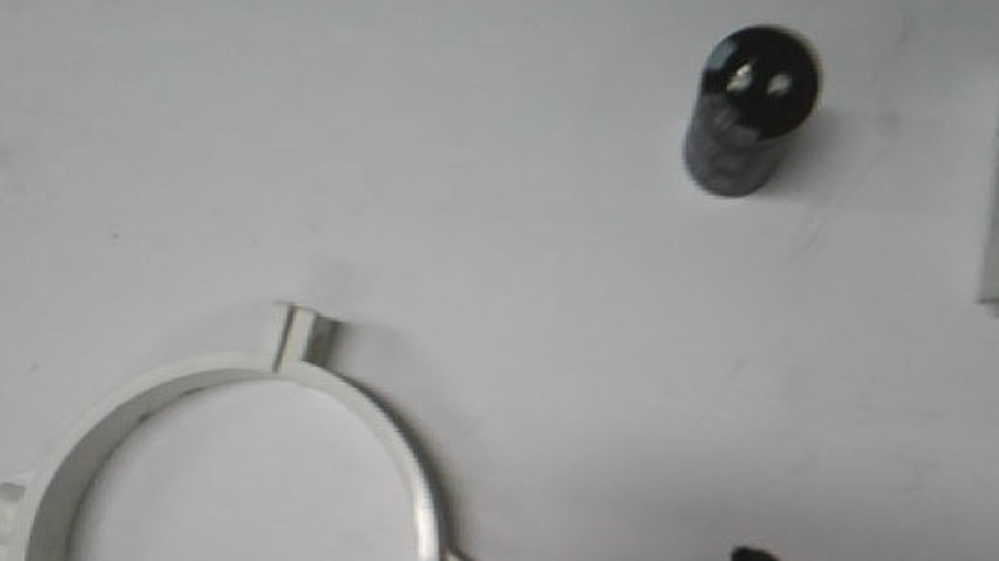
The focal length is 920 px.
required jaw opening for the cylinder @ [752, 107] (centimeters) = 2.6
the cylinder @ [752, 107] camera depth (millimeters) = 235
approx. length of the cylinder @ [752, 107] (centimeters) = 5.2
